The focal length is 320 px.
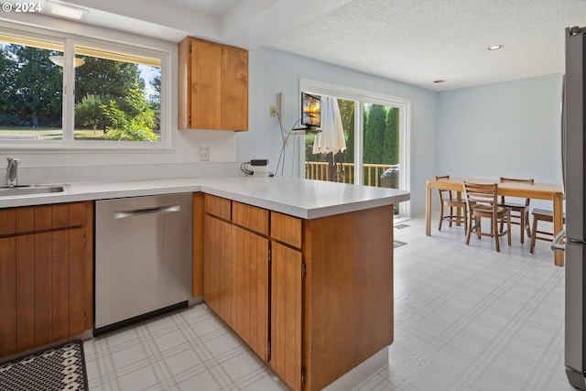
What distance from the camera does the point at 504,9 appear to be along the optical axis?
273 centimetres

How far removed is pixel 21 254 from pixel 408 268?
3031mm

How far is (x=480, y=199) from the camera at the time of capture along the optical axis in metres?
4.19

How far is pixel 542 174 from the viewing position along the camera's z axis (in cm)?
508

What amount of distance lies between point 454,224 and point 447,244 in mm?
1328

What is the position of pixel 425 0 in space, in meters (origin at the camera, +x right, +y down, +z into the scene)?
(1.06, -1.56, 2.57)

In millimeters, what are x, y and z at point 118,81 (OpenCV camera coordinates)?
(-1434, -934, 2646)

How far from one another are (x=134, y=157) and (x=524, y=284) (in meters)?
3.50

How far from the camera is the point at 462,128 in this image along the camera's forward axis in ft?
19.4

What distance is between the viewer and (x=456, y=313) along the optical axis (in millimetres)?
2287

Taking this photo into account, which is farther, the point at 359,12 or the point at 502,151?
the point at 502,151

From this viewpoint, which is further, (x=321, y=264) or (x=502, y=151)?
(x=502, y=151)

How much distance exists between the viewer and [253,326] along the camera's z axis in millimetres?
1712

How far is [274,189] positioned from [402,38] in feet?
8.09

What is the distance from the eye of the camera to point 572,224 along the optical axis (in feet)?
4.96

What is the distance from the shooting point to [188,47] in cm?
265

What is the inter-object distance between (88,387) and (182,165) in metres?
1.81

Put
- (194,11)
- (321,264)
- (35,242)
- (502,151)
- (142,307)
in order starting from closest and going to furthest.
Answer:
1. (321,264)
2. (35,242)
3. (142,307)
4. (194,11)
5. (502,151)

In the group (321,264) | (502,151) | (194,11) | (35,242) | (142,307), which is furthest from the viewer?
(502,151)

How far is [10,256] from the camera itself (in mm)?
1673

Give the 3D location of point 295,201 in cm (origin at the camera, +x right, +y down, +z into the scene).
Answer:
(1, 3, 145)

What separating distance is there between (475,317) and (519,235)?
299 cm

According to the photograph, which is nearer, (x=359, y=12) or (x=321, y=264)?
(x=321, y=264)
